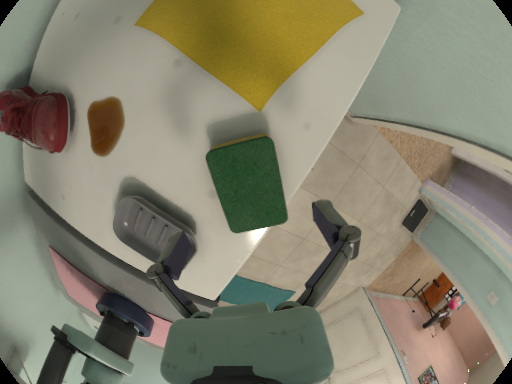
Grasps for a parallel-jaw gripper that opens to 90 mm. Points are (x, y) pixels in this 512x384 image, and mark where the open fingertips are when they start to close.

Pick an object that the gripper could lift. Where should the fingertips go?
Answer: [[211, 190], [288, 172]]

